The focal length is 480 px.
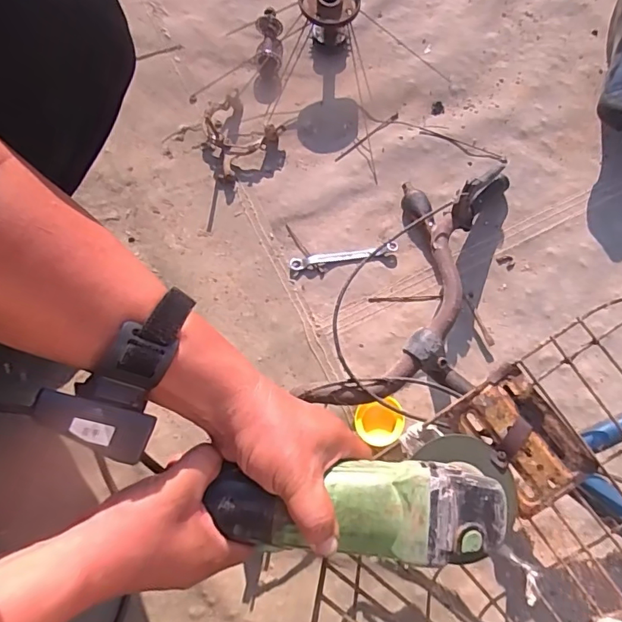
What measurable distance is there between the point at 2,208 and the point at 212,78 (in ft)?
1.78

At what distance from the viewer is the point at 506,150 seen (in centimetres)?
64.0

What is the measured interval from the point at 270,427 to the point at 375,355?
260 millimetres

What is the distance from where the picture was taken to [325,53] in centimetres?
73.4

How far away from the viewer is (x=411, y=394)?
0.57 m

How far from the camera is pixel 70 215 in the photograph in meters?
0.31

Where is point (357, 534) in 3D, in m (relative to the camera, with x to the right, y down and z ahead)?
(0.036, 0.157, 0.351)

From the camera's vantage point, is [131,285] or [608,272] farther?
[608,272]

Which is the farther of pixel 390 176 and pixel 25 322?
pixel 390 176

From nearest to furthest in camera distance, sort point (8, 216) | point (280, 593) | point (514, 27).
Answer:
point (8, 216) → point (280, 593) → point (514, 27)

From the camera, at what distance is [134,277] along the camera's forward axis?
330mm

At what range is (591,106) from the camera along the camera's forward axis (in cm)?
64.8

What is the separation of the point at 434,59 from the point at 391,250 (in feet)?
1.09

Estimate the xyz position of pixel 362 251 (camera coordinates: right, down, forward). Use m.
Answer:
(0.070, -0.080, 0.619)

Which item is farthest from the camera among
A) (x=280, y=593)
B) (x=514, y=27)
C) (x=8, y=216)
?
(x=514, y=27)

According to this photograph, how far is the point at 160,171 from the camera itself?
0.69 meters

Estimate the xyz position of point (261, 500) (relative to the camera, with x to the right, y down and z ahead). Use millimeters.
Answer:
(-32, 134, 364)

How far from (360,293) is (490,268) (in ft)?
0.58

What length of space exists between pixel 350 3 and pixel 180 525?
66.7 cm

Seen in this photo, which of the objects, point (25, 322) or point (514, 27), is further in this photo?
point (514, 27)

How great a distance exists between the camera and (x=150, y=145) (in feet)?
2.32

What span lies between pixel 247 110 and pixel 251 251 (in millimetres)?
232

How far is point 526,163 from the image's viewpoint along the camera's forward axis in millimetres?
634
